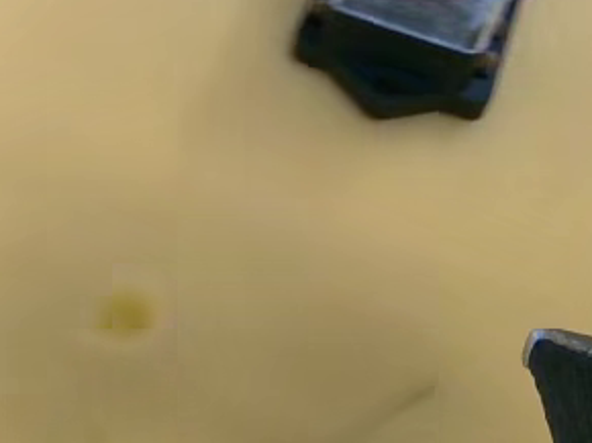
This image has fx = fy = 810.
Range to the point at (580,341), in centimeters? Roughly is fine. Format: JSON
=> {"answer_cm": 10}
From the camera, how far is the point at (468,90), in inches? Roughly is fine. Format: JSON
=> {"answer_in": 8}
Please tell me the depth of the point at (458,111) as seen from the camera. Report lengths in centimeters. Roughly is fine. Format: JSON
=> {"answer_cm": 21}
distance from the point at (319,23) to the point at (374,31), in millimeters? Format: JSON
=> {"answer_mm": 16}
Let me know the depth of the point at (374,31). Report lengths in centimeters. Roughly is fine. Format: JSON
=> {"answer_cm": 20}
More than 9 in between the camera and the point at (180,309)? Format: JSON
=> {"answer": false}
